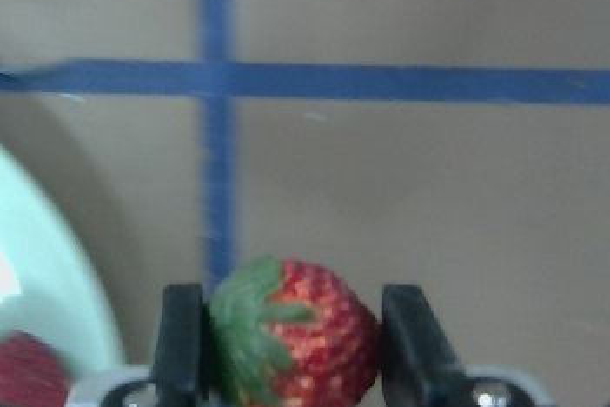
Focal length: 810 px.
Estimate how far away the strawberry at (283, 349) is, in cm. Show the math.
Physical size ≈ 2.9 cm
Edges: (231, 402), (346, 287)
Apparent size = sqrt((346 - 231)^2 + (402 - 287)^2) = 163 px
Distance = focal length * physical size / apparent size = 810 * 2.9 / 163 = 14.4 cm
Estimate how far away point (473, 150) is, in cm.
22.8
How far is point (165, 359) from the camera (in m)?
0.126
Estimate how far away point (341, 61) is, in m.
0.223
